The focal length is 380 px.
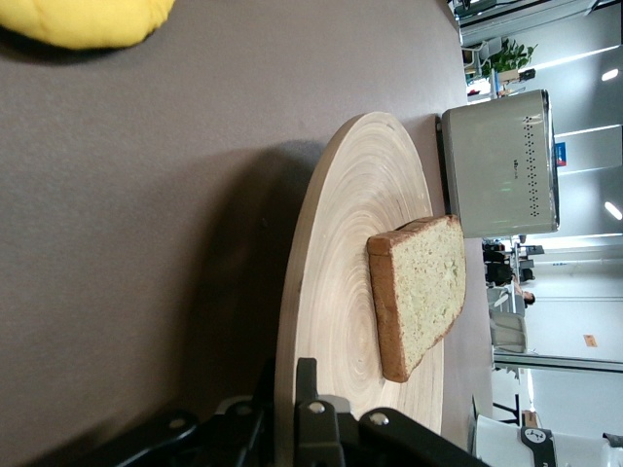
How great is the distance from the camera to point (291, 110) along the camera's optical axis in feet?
0.776

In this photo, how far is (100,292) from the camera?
0.121 m

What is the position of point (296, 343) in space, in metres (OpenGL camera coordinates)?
(-0.006, -0.036, -0.129)

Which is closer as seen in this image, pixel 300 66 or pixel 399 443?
pixel 399 443

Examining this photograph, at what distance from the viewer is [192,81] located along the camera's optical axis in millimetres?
164

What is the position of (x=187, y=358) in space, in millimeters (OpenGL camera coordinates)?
(-50, -48, -149)

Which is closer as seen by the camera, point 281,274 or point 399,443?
point 399,443

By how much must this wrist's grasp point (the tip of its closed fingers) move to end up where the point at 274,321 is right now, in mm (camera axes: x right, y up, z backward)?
(-11, 17, -37)

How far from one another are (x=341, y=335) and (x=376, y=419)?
11.7cm

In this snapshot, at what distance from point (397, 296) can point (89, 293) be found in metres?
0.195

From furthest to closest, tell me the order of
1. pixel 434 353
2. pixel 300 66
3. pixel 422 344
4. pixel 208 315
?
1. pixel 434 353
2. pixel 422 344
3. pixel 300 66
4. pixel 208 315

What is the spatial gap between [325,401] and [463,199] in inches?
24.92

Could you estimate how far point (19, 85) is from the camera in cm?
10.5

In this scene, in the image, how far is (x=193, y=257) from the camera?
15.6 centimetres

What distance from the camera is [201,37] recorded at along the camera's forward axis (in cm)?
17.1

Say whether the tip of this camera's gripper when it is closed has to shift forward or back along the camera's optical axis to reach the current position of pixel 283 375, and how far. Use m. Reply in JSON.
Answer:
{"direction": "back", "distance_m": 0.037}

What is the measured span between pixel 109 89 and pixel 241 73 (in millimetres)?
82

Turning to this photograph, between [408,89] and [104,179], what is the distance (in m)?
0.493

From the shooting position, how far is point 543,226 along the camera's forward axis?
24.99 inches

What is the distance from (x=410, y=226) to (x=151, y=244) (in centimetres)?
21.6

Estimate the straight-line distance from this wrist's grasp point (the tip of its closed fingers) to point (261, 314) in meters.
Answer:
0.039

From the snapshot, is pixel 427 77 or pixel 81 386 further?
pixel 427 77

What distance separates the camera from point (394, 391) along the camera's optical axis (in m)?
0.298

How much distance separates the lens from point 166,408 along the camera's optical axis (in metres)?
0.139

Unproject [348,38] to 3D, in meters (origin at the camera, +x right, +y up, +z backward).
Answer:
(0.031, 0.180, -0.338)

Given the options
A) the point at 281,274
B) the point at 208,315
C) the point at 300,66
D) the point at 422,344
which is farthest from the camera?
the point at 422,344

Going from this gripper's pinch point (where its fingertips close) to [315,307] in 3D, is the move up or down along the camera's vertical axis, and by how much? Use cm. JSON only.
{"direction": "up", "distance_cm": 2.7}
